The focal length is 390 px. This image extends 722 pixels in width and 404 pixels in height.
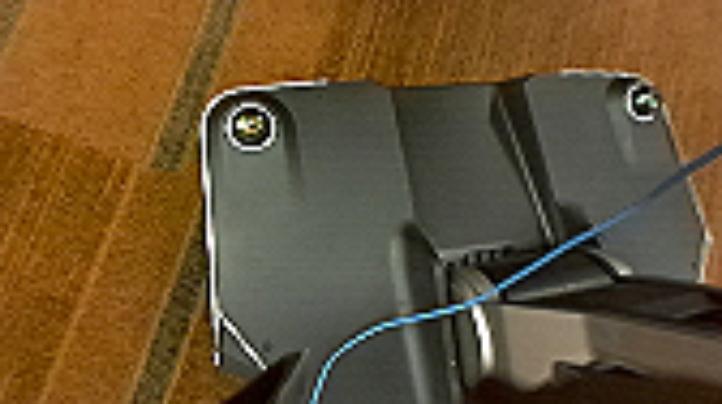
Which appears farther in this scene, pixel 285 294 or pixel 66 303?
pixel 66 303

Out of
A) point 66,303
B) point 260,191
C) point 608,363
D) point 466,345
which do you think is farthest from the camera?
point 66,303

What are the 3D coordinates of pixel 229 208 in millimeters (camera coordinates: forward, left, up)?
(416, 140, -7)

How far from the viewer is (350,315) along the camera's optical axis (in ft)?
1.319

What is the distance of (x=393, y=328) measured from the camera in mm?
401

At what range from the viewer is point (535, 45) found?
2.803 feet

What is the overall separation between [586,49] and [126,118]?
0.962 m

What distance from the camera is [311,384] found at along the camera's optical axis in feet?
1.230

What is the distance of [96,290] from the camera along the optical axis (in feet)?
2.120

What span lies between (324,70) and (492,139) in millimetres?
380

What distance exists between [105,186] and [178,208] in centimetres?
12.6

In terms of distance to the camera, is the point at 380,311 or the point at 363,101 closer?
the point at 380,311

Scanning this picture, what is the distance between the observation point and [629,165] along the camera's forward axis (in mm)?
528

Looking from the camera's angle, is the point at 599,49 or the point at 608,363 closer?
the point at 608,363

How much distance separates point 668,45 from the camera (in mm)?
921

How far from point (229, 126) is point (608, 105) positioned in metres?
0.506

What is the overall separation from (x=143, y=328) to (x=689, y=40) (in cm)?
132.9

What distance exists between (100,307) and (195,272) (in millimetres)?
158

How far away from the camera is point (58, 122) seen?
26.17 inches

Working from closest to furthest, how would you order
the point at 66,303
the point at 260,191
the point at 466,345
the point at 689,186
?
1. the point at 466,345
2. the point at 260,191
3. the point at 689,186
4. the point at 66,303

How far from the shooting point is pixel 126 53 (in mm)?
694

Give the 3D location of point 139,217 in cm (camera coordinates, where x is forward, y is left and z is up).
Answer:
(66.6, 37.8, -2.5)

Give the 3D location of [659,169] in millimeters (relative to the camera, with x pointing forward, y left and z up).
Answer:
(536, -412, 45)
